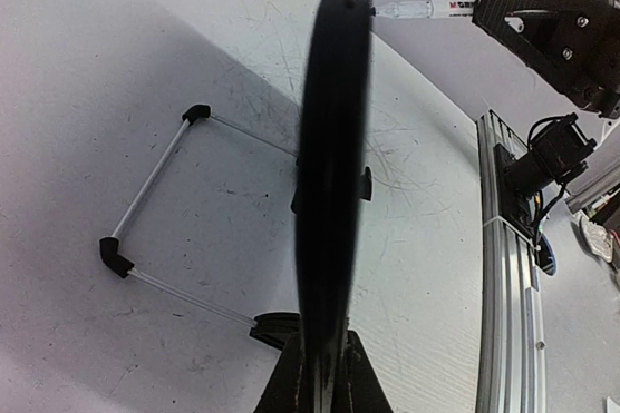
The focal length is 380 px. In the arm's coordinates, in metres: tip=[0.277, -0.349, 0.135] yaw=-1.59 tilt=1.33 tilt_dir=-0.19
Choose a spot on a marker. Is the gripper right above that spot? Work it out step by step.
Marker: at (426, 8)
Going straight down, the gripper lands at: (195, 397)
Gap right in the image ≈ 0.025 m
Gap up in the image ≈ 0.149 m
Image right, in the arm's axes = (cos(yaw), sin(yaw)) = (cos(-1.59), sin(-1.59)) = (-0.019, -1.000)
Image up, in the arm's axes = (-sin(yaw), cos(yaw)) = (1.000, -0.019)
Move = gap right × image right + gap up × image up = 0.025 × (-0.019, -1.000) + 0.149 × (1.000, -0.019) = (0.149, -0.028) m
Target = tip + move = (0.277, -0.349) + (0.149, -0.028) = (0.426, -0.377) m
Distance to move = √(0.149² + (-0.028)²) = 0.152 m
Lined up (within 0.02 m)? 0.152 ≥ 0.02, so no
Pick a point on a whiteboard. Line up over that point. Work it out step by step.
Whiteboard: at (420, 236)
Going straight down, the gripper lands at: (195, 397)
Gap right in the image ≈ 0.201 m
Gap up in the image ≈ 0.186 m
Image right, in the arm's axes = (cos(yaw), sin(yaw)) = (cos(-1.59), sin(-1.59)) = (-0.019, -1.000)
Image up, in the arm's axes = (-sin(yaw), cos(yaw)) = (1.000, -0.019)
Move = gap right × image right + gap up × image up = 0.201 × (-0.019, -1.000) + 0.186 × (1.000, -0.019) = (0.182, -0.205) m
Target = tip + move = (0.277, -0.349) + (0.182, -0.205) = (0.459, -0.554) m
Distance to move = √(0.182² + (-0.205)²) = 0.274 m
Already lined up (within 0.02 m)? 0.274 ≥ 0.02, so no
